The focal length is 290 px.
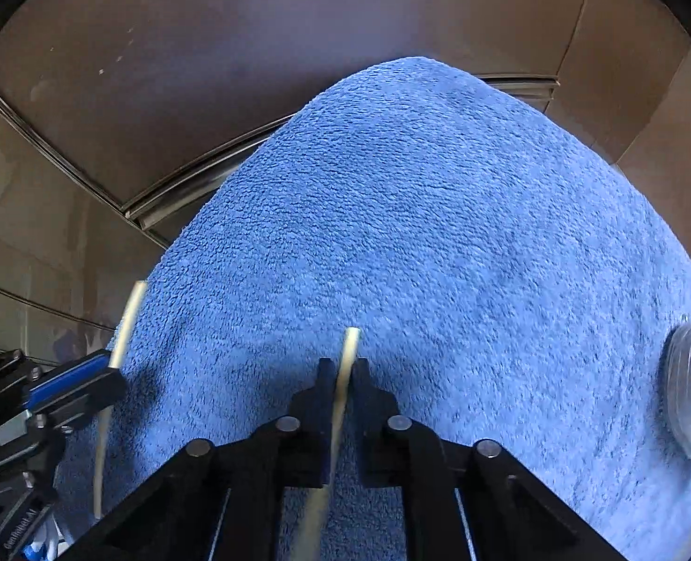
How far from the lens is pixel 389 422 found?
0.258ft

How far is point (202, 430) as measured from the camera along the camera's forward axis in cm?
11.3

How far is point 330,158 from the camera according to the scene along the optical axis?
144mm

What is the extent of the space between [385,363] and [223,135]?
0.20 meters

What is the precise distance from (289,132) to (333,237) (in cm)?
7.5

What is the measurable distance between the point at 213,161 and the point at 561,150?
0.25 metres

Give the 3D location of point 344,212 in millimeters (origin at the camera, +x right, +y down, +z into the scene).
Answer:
(-1, -32, 134)

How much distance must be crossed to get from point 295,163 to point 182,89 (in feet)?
0.33

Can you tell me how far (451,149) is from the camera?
0.449ft

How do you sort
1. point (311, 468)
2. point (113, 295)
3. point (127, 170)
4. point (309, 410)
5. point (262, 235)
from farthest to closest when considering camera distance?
point (113, 295) → point (127, 170) → point (262, 235) → point (309, 410) → point (311, 468)

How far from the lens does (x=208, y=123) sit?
0.563ft

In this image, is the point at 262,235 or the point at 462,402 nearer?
the point at 462,402

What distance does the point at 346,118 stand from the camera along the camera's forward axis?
149 millimetres

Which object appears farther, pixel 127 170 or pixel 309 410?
pixel 127 170

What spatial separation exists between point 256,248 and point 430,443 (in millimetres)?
113

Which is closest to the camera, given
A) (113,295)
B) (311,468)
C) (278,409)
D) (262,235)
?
(311,468)

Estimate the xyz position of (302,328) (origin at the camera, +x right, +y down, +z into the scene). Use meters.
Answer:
(-0.018, 0.021, 0.122)

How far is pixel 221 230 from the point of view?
0.14 m

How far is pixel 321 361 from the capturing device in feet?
0.37

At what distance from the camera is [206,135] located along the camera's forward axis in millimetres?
179

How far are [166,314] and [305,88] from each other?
0.586 feet

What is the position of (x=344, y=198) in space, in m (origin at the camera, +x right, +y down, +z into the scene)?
(-0.001, -0.040, 0.137)
